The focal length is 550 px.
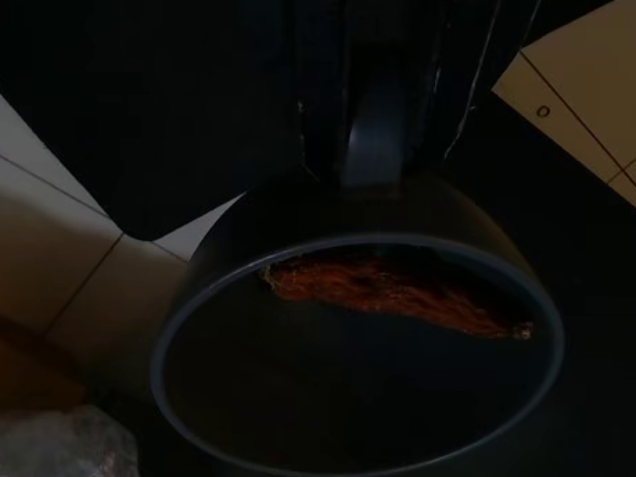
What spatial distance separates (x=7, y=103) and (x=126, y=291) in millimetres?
341

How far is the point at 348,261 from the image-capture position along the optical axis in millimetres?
112

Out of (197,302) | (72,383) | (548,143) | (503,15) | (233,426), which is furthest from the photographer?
(72,383)

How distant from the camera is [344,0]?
0.07 metres

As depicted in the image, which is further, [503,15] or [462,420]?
[462,420]

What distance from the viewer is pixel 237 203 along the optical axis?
0.382ft

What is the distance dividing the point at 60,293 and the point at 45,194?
0.587 feet

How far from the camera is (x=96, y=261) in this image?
0.86m

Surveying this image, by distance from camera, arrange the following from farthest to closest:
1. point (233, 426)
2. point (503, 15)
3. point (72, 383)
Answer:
point (72, 383), point (233, 426), point (503, 15)

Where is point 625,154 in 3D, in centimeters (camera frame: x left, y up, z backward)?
(-51.3, 13.9, -90.5)

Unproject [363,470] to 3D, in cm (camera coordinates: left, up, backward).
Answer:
(-1.3, -6.7, -15.7)

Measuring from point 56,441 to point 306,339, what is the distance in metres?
0.58

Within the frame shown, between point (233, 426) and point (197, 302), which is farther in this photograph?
point (233, 426)

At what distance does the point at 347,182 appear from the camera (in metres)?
0.09

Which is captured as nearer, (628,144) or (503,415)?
(503,415)

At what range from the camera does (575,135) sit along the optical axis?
2.860 feet

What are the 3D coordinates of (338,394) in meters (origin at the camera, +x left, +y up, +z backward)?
(-0.006, -0.048, -0.167)

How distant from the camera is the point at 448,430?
0.15 metres

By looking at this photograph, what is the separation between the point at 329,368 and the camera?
0.17 meters

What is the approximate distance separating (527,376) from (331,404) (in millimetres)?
57

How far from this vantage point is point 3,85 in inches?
26.94

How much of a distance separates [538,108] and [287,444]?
806 millimetres

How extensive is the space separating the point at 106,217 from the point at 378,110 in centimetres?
81.7
